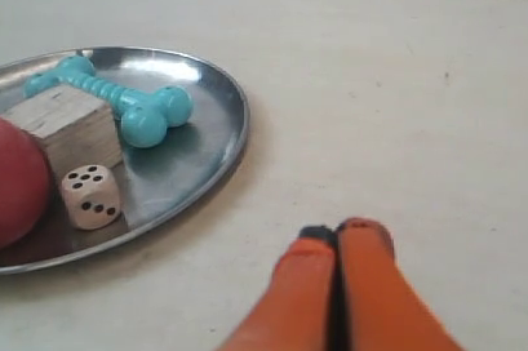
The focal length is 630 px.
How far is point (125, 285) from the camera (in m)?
0.349
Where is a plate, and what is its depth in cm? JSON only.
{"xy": [165, 177], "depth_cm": 42.8}
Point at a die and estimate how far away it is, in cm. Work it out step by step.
Position in the image: (91, 194)
Edge pixels: (81, 167), (101, 226)
Span in pixels = √((101 − 81)² + (226 − 167)²) = 62 px
Physical span ≈ 3.8 cm
Distance from the camera = focal length × physical span ÷ span in pixels = 630 × 3.8 ÷ 62 = 38.6 cm
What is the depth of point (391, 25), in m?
0.617
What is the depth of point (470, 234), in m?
0.372
